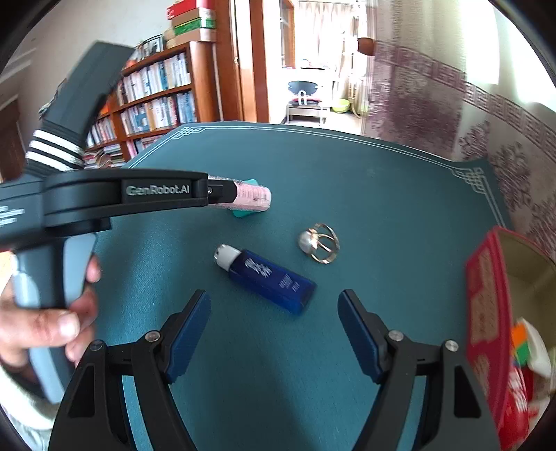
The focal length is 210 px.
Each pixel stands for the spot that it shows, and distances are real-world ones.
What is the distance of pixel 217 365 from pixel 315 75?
14.500 feet

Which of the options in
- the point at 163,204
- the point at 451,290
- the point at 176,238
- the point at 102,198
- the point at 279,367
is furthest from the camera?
the point at 176,238

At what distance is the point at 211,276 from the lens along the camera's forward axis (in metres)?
0.187

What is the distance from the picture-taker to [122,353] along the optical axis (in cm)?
6.1

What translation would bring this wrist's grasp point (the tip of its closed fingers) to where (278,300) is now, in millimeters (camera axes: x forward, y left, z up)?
(25, -2, -10)

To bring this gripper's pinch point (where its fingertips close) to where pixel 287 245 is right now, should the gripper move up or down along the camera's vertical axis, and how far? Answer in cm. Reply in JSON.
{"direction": "up", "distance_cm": 2.9}

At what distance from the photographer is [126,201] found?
67mm

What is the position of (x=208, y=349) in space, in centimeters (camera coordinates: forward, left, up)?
(14.2, 5.0, -8.6)

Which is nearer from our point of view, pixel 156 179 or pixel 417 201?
pixel 156 179

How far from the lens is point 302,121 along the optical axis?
2.935 meters

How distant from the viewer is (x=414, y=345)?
63 millimetres

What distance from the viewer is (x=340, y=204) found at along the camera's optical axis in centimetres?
24.1

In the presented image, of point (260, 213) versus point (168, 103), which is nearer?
point (260, 213)

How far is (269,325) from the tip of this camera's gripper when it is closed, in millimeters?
40

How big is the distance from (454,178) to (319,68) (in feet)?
14.951

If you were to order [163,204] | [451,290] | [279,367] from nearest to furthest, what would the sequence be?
[163,204]
[279,367]
[451,290]

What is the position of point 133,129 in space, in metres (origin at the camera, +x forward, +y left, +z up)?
(1.176, 1.032, 0.796)

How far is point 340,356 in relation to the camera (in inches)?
5.25

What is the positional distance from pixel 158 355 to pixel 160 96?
4.784ft

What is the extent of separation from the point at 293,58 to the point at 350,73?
1.162 metres

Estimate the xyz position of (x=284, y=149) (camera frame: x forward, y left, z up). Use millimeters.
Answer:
(340, -17, 149)

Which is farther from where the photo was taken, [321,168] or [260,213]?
[321,168]

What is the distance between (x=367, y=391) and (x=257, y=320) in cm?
10.2

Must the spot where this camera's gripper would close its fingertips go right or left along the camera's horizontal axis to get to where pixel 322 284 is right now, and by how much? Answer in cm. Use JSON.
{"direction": "right", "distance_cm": 4.0}

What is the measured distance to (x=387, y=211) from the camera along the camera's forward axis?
0.230 metres

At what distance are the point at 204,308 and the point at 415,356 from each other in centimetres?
10.0

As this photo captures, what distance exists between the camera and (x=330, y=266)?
18.6cm
